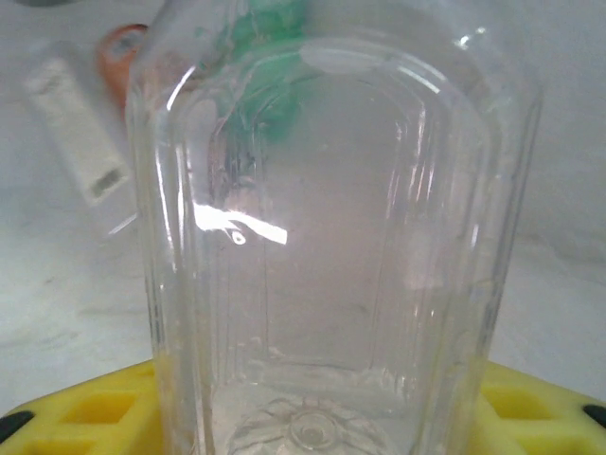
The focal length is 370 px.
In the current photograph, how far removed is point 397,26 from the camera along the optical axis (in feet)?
0.914

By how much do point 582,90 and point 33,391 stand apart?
1.491ft

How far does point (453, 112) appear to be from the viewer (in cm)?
25.9

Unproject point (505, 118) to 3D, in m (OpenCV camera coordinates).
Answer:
(0.141, -0.075, 0.252)

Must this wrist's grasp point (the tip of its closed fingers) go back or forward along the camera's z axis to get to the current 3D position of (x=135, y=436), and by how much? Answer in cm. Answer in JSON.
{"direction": "back", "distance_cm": 3.6}

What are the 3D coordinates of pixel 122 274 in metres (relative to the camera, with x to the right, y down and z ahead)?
(-0.140, 0.036, 0.294)

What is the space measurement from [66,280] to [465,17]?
371mm

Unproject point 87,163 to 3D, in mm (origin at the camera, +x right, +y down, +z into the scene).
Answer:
(-142, -44, 249)

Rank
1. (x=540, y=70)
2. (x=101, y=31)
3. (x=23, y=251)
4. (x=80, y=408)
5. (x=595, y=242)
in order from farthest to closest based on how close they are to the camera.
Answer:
1. (x=101, y=31)
2. (x=23, y=251)
3. (x=540, y=70)
4. (x=595, y=242)
5. (x=80, y=408)

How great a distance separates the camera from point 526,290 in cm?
22.5

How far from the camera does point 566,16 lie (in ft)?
0.820

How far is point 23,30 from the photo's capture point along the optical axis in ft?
1.229

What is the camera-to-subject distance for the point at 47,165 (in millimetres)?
334

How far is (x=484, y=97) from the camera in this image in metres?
0.257

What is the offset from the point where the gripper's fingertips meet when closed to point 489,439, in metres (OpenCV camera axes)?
(0.027, -0.004, -0.038)

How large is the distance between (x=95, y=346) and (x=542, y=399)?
30.7 cm

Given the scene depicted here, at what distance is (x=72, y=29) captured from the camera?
359 millimetres

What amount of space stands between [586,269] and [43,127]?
377mm

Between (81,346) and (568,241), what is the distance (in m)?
0.352

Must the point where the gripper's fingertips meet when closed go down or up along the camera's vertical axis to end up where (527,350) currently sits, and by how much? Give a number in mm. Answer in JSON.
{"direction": "down", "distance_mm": 37}

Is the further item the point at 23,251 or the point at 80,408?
the point at 23,251

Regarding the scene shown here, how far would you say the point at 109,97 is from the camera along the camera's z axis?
0.272 metres

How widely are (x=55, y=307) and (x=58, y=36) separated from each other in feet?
0.861

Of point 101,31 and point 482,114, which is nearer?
point 482,114

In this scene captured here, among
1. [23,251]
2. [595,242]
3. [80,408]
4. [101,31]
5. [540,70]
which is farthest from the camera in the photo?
[101,31]

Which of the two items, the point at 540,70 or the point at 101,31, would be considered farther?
the point at 101,31

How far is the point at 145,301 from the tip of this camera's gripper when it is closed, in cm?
22.7
